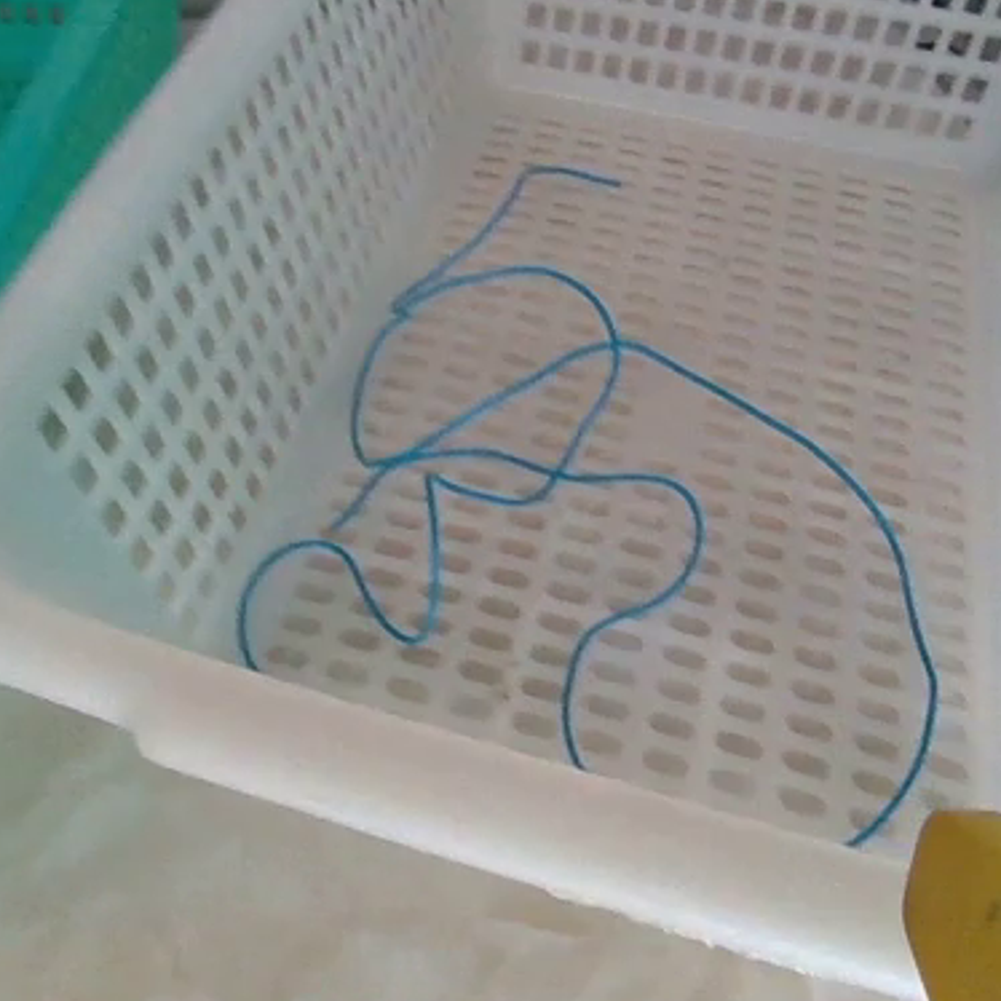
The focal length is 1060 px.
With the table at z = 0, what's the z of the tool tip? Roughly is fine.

151 millimetres

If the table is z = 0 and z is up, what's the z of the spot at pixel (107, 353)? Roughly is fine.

85 millimetres

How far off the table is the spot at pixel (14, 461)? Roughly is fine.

94 millimetres

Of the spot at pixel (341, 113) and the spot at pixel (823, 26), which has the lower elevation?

the spot at pixel (823, 26)

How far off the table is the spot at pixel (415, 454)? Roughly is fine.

0 millimetres

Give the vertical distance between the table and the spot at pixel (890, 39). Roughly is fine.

32 millimetres

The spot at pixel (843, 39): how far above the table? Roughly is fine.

31 millimetres

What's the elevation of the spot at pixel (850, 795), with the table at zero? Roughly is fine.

0 millimetres

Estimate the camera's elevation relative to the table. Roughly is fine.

248 millimetres

